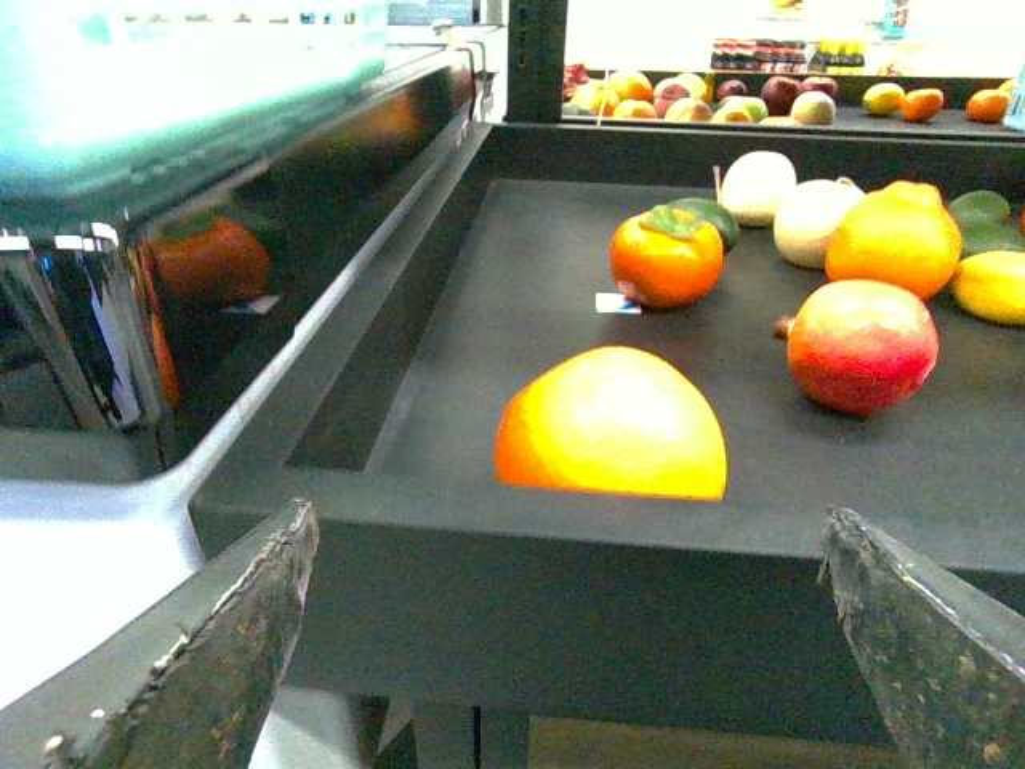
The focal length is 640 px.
[request] If the big orange at x=667, y=252 were pushed sideways toward the image's middle, would it go right or left?
Options: left | right
[reply] left
[request] With the origin at the big orange at x=667, y=252 and x increasing to the right in the image, is the lemon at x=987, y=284's x coordinate negative or positive?
Options: negative | positive
[reply] positive
